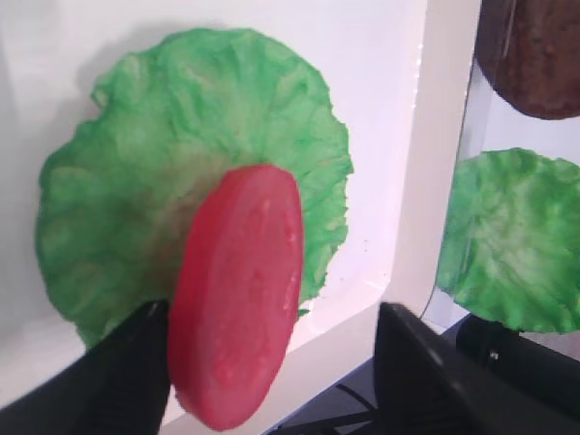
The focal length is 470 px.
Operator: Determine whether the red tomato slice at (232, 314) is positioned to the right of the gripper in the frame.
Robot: no
